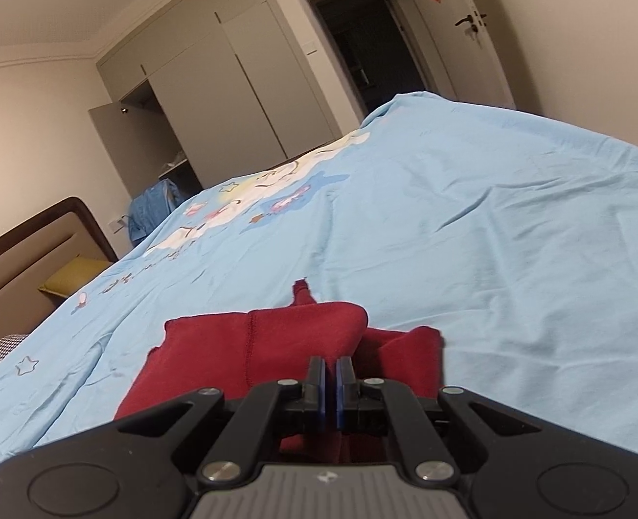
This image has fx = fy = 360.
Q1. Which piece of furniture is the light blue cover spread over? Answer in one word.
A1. Bed

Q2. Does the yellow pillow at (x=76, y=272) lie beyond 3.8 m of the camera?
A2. no

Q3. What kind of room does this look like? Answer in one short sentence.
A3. It looks like a bedroom.

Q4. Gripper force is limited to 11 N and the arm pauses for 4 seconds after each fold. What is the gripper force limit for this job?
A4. 11 N

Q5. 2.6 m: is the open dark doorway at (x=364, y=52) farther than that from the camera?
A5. yes

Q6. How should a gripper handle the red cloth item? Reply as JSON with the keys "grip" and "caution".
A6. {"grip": "pinch a fold of the fabric gently between the jaws", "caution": "lift slowly so it does not slip or drag the cover beneath it"}

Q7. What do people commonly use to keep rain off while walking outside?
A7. An umbrella

